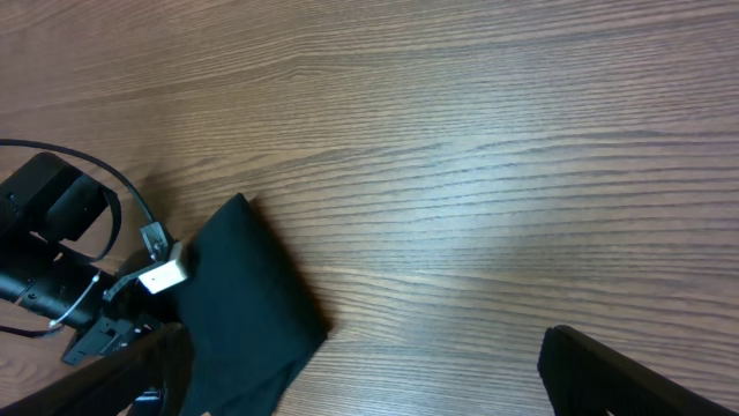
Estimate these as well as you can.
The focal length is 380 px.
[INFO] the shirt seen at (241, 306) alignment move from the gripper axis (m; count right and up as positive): -0.13, -0.18
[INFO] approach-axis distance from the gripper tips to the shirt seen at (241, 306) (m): 0.23
